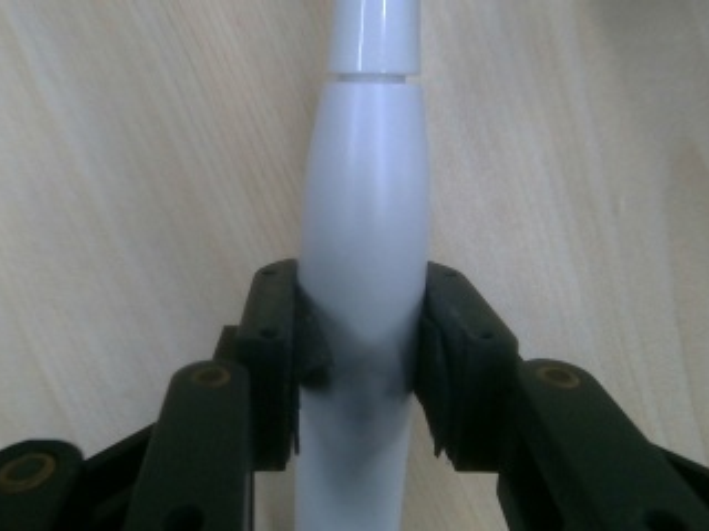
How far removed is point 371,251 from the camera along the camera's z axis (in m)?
0.083

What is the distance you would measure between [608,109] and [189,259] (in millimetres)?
119

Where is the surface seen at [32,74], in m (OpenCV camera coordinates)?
(-0.083, -0.050, 0.116)

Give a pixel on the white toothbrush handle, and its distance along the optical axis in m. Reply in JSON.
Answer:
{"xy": [364, 255], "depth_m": 0.083}

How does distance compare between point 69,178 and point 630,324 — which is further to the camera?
point 630,324

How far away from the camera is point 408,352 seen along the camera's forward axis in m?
0.091

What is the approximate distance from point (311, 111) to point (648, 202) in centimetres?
9.5

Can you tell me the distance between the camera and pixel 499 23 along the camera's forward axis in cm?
12.6

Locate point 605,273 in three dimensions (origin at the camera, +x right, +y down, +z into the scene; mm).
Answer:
(70, 2, 141)

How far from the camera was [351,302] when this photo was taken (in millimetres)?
84

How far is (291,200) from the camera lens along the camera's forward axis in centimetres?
12.9

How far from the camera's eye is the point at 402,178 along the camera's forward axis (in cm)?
8.3

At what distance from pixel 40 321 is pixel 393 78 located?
0.380 ft

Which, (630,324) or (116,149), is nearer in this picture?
(116,149)

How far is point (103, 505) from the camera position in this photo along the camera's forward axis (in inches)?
2.33

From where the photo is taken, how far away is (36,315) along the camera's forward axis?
12.7cm

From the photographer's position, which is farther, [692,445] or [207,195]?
[692,445]

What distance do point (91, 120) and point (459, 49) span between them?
97 millimetres
